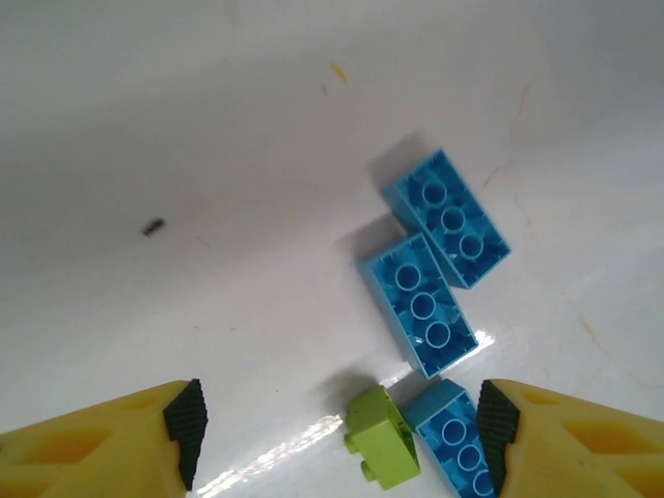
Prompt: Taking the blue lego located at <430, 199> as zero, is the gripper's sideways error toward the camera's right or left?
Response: Left

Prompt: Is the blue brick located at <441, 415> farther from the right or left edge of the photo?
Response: Left

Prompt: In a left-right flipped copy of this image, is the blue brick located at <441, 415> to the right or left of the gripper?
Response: Left

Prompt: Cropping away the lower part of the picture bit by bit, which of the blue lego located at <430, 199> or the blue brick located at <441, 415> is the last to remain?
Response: The blue lego

